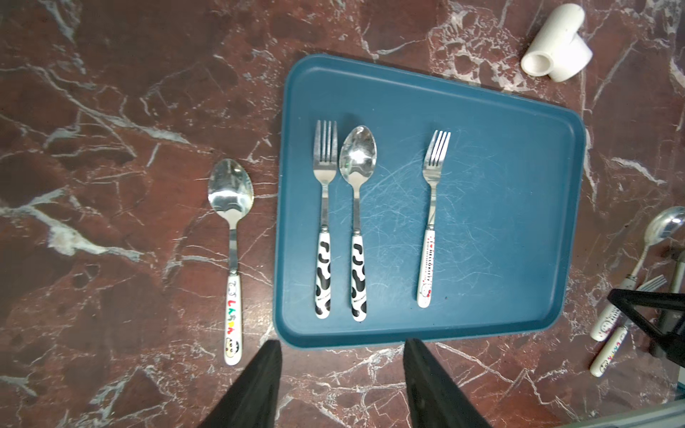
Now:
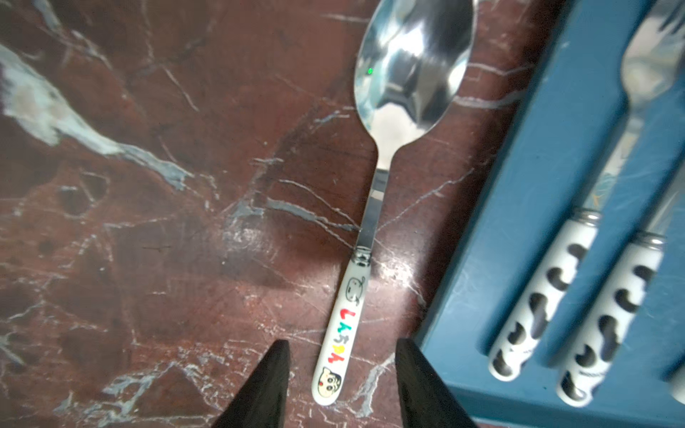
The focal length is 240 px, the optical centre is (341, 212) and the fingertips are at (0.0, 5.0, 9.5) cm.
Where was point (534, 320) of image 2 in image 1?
[321, 280]
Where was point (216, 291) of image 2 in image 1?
[160, 312]
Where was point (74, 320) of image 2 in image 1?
[74, 353]
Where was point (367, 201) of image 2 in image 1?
[229, 246]
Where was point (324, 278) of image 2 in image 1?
[219, 289]
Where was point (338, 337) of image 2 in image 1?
[229, 317]
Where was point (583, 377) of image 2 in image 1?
[355, 303]
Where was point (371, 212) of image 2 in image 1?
[232, 250]
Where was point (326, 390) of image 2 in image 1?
[230, 352]
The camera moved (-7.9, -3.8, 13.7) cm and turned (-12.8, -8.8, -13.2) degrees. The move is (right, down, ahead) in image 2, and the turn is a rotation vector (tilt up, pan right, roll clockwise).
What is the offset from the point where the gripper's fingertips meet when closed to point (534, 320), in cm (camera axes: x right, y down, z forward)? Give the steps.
Match in image 1: (321, 280)
Lens distortion: small
With the camera's turn undone = (321, 280) rotated by (12.8, 8.8, 13.2) degrees = (349, 223)
Shift in x = 349 - 534 = -185 px
Pixels from centre = 349 - 341 = 8 px
Depth = (focal length × move right - pixels from centre × move ahead) / shift = (240 × (-7.9) - 8 × 13.7) / (-185) = (-1896 - 109.6) / (-185) = -2005.6 / (-185) = 10.8 cm
Right of the camera ≈ 8.7 cm
Down from the camera ≈ 4.6 cm
Offset = (right, down, depth) - fingertips = (8.7, 4.6, 10.8) - (0.0, 5.0, 9.5) = (8.7, -0.4, 1.3) cm
Would the fingertips close on that exact spot? no
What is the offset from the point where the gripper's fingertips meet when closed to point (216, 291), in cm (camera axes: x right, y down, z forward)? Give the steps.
Match in image 1: (160, 312)
Lens distortion: small
With the camera's turn undone = (160, 312) rotated by (12.8, 8.8, 13.2) degrees = (209, 214)
Shift in y = 214 - 291 = -77 px
Pixels from centre = 214 - 212 = 2 px
Depth = (focal length × move down - pixels from centre × move ahead) / shift = (240 × (-3.8) - 2 × 13.7) / (-77) = (-912 - 27.4) / (-77) = -939.4 / (-77) = 12.2 cm
Right of the camera ≈ -6.4 cm
Down from the camera ≈ 3.8 cm
Offset = (right, down, depth) - fingertips = (-6.4, 3.8, 12.2) - (0.0, 5.0, 9.5) = (-6.4, -1.2, 2.7) cm
Would the fingertips close on that exact spot? no
